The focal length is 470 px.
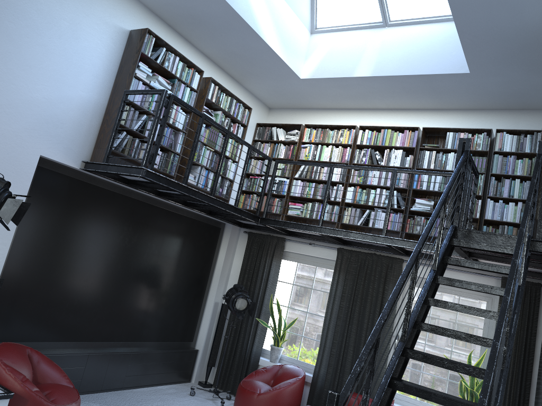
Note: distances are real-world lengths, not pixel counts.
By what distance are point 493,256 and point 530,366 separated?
1.38 m

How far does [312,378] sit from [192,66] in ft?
14.5

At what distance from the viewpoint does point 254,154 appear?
24.9 ft

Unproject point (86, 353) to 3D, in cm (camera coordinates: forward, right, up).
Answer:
(536, -211, -194)

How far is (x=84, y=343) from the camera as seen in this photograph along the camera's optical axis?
542 centimetres

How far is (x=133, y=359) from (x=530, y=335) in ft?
15.5

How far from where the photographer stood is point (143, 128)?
214 inches

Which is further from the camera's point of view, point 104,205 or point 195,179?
point 195,179

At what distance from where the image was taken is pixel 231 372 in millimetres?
6914

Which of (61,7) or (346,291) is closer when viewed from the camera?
(61,7)

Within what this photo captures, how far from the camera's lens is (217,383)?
6305 mm

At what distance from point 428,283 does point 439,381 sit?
10.0 feet

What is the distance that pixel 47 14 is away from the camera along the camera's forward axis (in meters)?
4.58

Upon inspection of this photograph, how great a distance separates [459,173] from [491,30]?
160 centimetres

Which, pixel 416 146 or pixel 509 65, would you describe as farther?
pixel 416 146

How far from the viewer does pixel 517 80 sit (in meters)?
5.31

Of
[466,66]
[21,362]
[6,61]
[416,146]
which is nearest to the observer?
[21,362]

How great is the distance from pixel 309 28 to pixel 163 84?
2.33 m

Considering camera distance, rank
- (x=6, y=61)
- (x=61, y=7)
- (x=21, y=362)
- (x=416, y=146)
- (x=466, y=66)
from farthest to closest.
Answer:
(x=416, y=146)
(x=466, y=66)
(x=61, y=7)
(x=6, y=61)
(x=21, y=362)

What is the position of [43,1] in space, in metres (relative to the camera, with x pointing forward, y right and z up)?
(4.53, -2.20, 1.77)

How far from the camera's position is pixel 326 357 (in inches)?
246

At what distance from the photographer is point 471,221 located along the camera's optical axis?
4.97 m

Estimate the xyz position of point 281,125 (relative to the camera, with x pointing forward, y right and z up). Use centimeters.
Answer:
(754, 17, 94)
